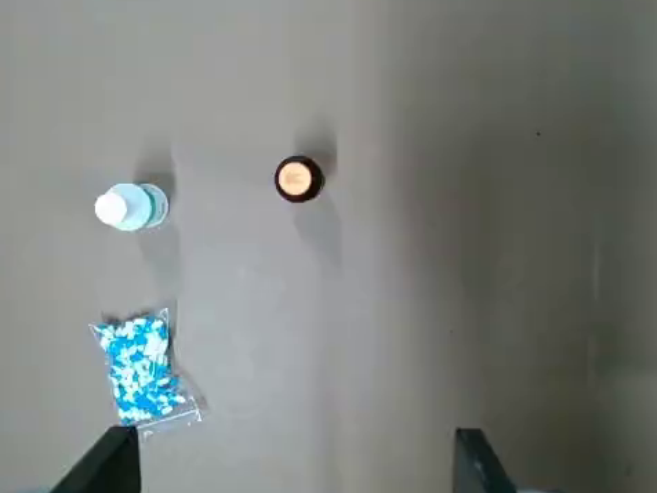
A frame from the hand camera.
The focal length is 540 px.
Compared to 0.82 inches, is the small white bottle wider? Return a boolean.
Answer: true
